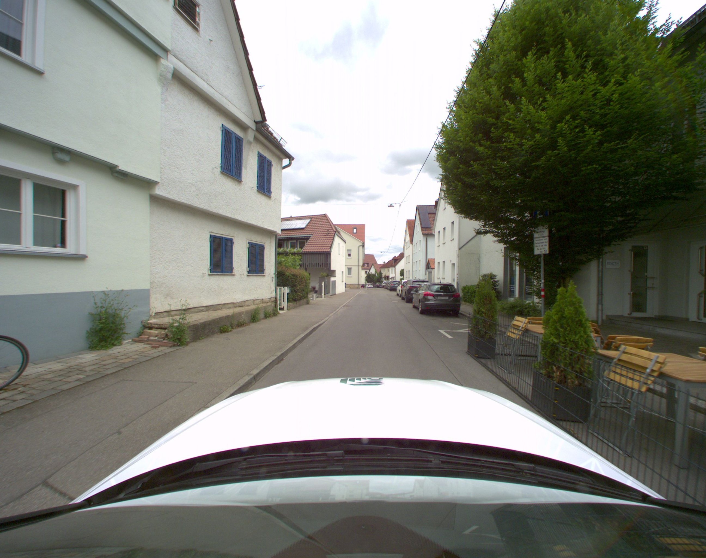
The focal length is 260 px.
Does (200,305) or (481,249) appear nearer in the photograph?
(200,305)

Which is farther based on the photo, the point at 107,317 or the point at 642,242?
the point at 642,242

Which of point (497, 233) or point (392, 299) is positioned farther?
point (392, 299)

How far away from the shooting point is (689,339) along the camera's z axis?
19.0 ft

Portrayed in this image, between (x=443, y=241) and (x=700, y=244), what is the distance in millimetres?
13135

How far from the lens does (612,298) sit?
25.8 ft

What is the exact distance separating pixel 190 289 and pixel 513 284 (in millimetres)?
13379

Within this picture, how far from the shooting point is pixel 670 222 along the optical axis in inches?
241

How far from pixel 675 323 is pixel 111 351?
12.6 m

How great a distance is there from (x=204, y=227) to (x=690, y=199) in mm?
12177

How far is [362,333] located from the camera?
7.43 meters

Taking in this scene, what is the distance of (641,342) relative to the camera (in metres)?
3.09

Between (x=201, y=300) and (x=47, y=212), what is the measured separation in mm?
3267

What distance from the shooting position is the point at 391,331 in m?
7.72

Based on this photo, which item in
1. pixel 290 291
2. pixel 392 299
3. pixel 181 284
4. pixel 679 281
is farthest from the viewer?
pixel 392 299

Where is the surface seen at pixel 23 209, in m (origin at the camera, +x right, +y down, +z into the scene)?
(-5.02, -1.00, 3.96)

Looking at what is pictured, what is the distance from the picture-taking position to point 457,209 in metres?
8.69

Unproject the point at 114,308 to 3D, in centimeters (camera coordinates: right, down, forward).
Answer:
(-458, 57, 496)

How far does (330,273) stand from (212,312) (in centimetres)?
1609

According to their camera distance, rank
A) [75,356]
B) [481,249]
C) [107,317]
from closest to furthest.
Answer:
[75,356] → [107,317] → [481,249]

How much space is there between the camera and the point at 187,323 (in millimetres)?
5651

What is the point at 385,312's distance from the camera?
40.1 feet

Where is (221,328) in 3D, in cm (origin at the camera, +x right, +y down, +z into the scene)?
(-348, 128, 670)
